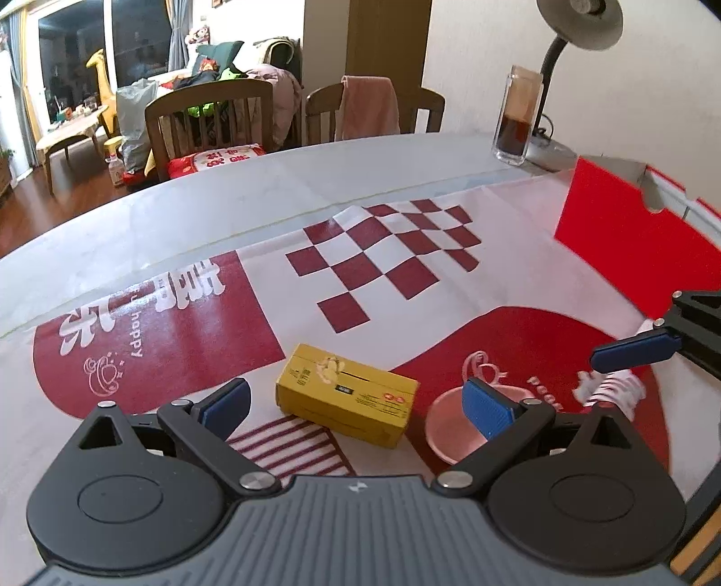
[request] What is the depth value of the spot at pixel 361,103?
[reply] The depth is 824 millimetres.
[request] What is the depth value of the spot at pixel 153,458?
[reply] The depth is 60 millimetres.
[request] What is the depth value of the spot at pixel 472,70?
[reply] The depth is 819 millimetres.
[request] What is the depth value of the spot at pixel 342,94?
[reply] The depth is 798 millimetres.
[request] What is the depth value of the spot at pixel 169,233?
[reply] The depth is 307 millimetres.
